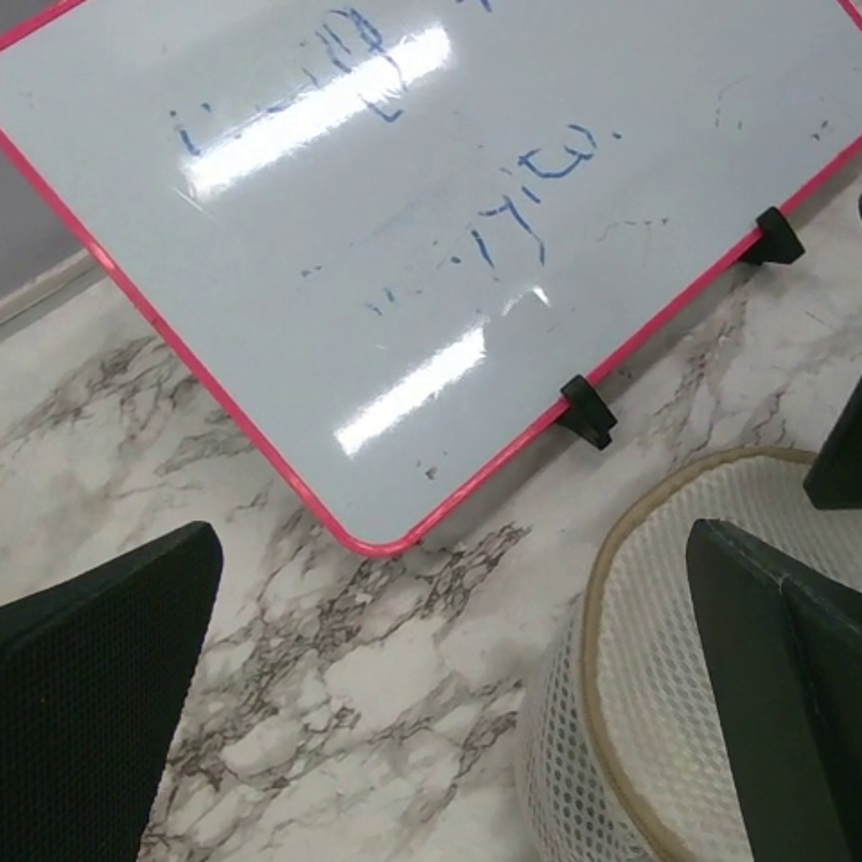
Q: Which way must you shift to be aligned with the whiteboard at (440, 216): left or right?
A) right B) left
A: B) left
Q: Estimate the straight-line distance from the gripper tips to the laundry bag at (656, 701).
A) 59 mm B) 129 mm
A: B) 129 mm
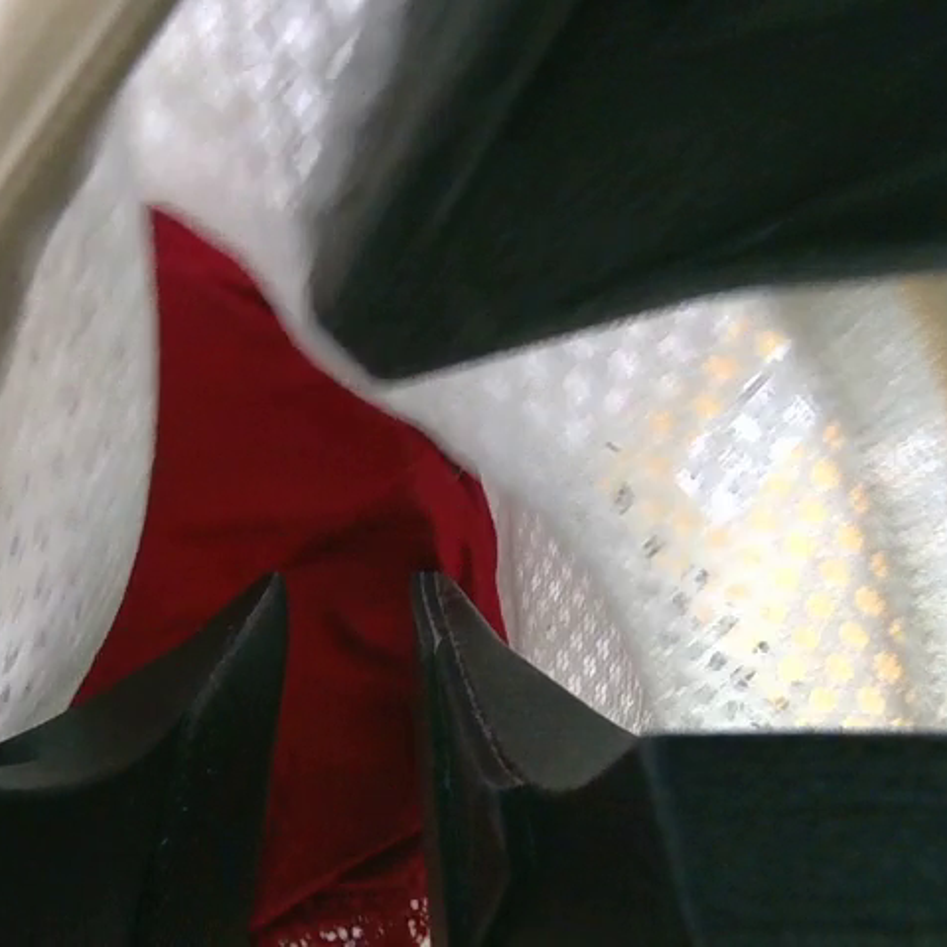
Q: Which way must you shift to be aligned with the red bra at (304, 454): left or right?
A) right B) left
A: B) left
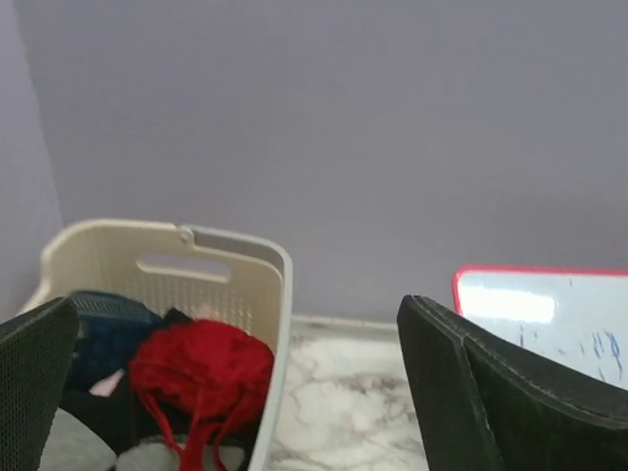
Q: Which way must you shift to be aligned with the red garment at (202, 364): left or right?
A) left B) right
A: A) left
